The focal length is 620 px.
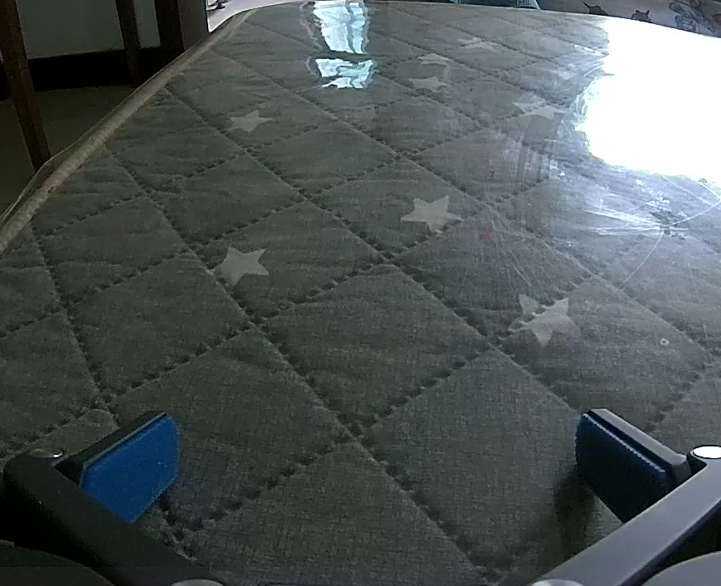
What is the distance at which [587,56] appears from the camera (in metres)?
0.381

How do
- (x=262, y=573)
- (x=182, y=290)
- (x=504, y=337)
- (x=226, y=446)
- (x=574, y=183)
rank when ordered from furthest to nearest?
(x=574, y=183)
(x=182, y=290)
(x=504, y=337)
(x=226, y=446)
(x=262, y=573)

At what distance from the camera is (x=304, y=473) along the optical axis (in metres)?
0.147

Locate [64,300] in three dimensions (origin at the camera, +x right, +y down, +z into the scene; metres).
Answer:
(-0.103, 0.003, 0.200)

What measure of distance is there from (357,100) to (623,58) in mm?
201

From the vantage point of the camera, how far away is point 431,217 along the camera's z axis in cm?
23.0

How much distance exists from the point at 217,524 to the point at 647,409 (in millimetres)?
115

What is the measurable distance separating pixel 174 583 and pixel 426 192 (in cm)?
19.9

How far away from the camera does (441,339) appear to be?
7.12 inches

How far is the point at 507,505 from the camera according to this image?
0.449 feet

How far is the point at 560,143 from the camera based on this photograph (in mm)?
277

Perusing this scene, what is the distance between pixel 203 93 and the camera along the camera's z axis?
0.339m

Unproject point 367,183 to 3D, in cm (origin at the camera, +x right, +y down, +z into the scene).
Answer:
(0.3, -4.5, 25.1)

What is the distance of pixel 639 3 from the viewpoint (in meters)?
1.401

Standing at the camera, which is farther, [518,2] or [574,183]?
[518,2]

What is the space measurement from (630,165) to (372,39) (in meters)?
0.219

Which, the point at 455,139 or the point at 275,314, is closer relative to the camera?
the point at 275,314

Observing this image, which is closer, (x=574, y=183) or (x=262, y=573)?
(x=262, y=573)

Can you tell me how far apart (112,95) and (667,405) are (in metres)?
2.263

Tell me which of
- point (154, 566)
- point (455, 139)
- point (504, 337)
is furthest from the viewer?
point (455, 139)

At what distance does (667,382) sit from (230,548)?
0.125m

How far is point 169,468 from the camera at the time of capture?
0.137 metres

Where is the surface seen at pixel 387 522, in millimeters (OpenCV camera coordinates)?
(6, 52, 135)
